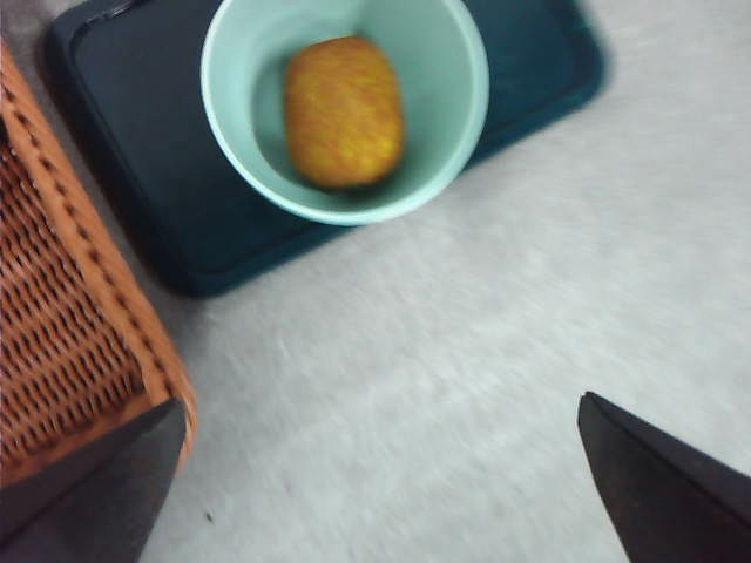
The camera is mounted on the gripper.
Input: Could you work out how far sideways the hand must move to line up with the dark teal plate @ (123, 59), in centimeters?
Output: 13.6 cm to the left, more or less.
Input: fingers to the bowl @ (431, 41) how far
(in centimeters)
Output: 20.4 cm in a straight line.
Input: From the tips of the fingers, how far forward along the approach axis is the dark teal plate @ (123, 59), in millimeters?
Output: About 196 mm along the axis.
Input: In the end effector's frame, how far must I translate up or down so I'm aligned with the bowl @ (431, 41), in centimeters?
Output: The gripper should go 9.0 cm up.
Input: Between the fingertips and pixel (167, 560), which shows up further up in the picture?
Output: In the picture, the fingertips appear further up.
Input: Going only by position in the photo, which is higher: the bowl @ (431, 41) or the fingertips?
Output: In the photo, the bowl @ (431, 41) appears higher than the fingertips.
